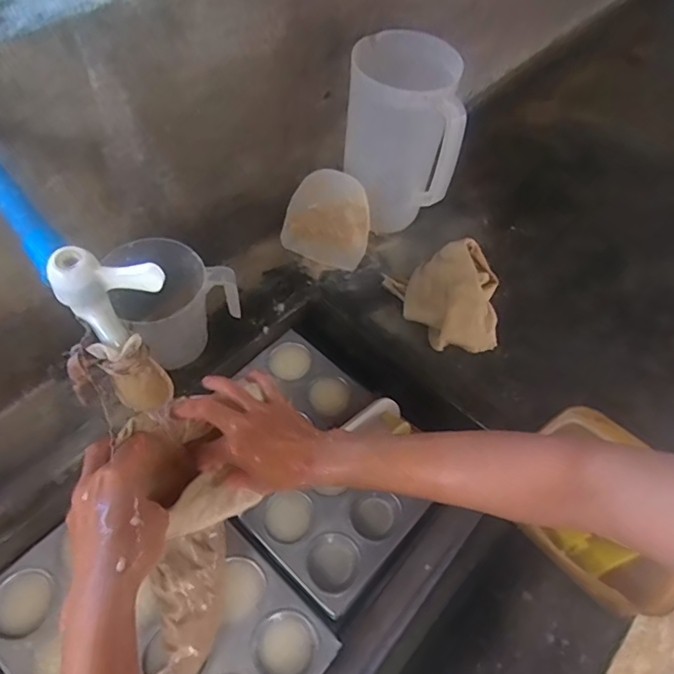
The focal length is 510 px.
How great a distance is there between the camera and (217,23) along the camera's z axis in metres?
0.530

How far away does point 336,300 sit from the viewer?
29.77 inches

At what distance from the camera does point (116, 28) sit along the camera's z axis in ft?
1.489

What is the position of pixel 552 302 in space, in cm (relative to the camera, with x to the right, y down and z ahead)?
(33.9, -5.5, 79.3)

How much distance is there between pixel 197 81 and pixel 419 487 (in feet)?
1.588

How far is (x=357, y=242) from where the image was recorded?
808mm

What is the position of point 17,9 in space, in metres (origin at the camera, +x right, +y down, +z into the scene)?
(-0.267, -0.274, 0.422)

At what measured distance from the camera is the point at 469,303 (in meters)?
0.701

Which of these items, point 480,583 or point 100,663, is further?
point 480,583

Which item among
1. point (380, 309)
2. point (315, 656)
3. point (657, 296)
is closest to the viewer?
point (315, 656)

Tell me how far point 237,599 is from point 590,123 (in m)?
1.163

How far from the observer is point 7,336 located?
565mm

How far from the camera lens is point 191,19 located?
50.3cm

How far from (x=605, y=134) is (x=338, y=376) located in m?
0.820

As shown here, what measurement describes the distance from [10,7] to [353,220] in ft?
1.612

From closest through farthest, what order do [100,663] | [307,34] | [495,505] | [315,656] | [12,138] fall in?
[100,663]
[495,505]
[12,138]
[315,656]
[307,34]

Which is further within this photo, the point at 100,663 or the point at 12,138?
the point at 12,138

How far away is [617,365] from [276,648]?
59.3cm

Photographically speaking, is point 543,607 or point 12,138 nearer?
point 12,138

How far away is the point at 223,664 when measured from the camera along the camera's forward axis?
0.537 metres

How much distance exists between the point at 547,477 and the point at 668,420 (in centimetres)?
44.3

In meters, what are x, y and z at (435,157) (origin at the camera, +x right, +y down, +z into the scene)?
(0.138, -0.251, 0.707)

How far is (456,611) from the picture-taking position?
0.549 meters
